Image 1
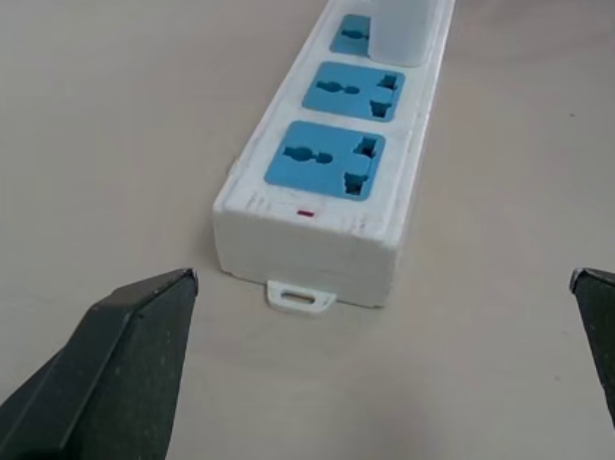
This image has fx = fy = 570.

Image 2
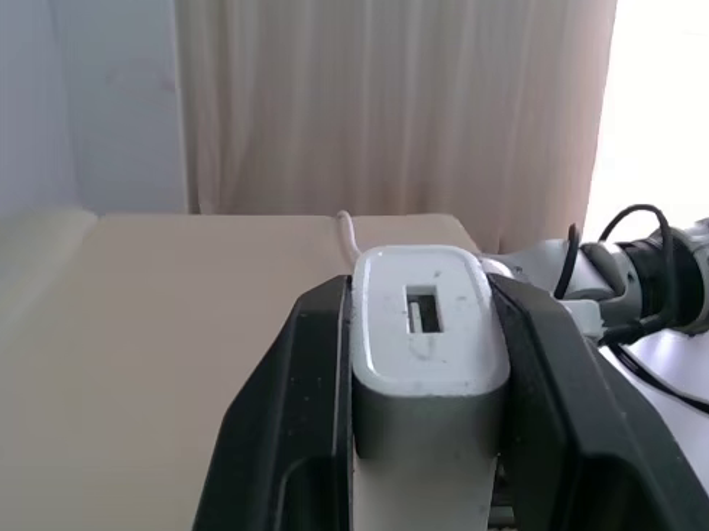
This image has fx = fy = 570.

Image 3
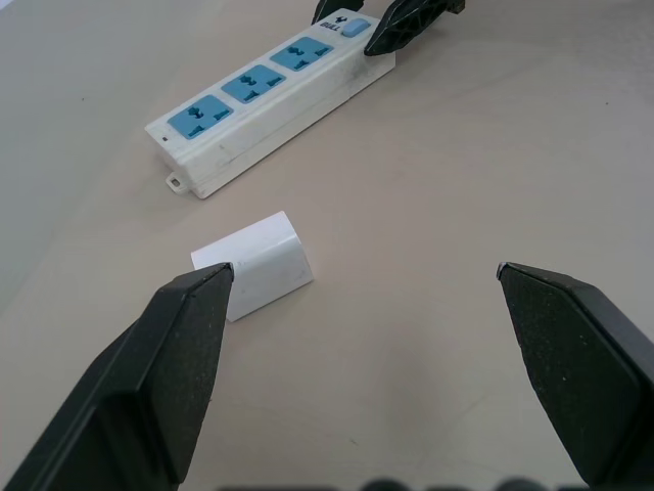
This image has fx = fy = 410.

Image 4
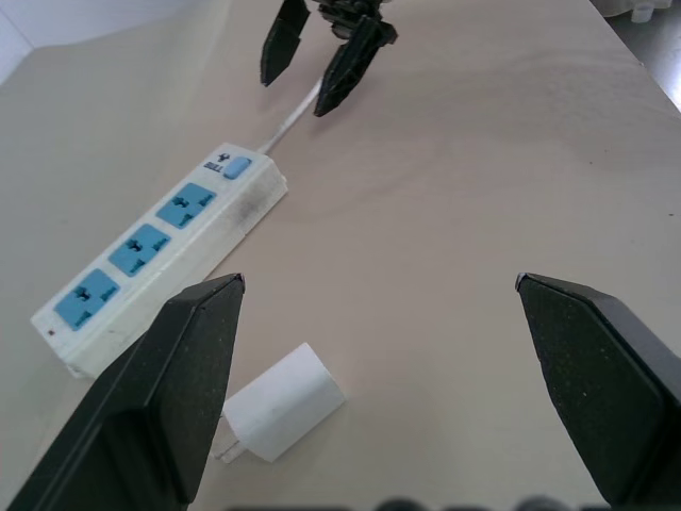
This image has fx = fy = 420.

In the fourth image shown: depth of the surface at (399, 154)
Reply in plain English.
The image puts the surface at (399, 154) at a depth of 29.5 centimeters.

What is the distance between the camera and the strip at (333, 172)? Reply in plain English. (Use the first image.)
The camera's distance to the strip at (333, 172) comes out to 18.1 centimeters.

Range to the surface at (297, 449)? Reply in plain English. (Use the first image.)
The camera depth at the surface at (297, 449) is 14.9 centimeters.

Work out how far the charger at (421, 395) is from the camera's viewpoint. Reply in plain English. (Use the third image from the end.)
The charger at (421, 395) is at a depth of 7.3 centimeters.

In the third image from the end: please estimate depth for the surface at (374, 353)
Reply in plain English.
The surface at (374, 353) lies at roughly 7.8 centimeters from the camera.

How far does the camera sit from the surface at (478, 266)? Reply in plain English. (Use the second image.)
From the lens, the surface at (478, 266) is about 9.5 centimeters away.

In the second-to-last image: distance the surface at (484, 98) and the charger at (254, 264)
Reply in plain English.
From the surface at (484, 98) to the charger at (254, 264) it is 19.5 centimeters.

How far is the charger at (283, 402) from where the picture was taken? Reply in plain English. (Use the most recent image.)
The z-distance from the camera to the charger at (283, 402) is 17.8 centimeters.

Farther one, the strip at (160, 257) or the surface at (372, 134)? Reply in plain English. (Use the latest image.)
Of the strip at (160, 257) and the surface at (372, 134), the one with the larger depth is the surface at (372, 134).

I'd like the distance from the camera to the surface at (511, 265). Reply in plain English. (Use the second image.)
The surface at (511, 265) sits 33.1 centimeters from the camera.

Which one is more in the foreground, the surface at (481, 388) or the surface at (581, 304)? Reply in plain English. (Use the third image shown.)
From the camera's viewpoint, the closer of the surface at (481, 388) and the surface at (581, 304) is the surface at (581, 304).

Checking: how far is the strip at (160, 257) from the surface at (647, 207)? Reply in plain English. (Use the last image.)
The surface at (647, 207) lies at a distance from the strip at (160, 257) of about 27.4 centimeters.

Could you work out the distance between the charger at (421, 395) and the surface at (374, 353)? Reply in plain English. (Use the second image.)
Going straight from the charger at (421, 395) to the surface at (374, 353) covers 0.9 centimeters.

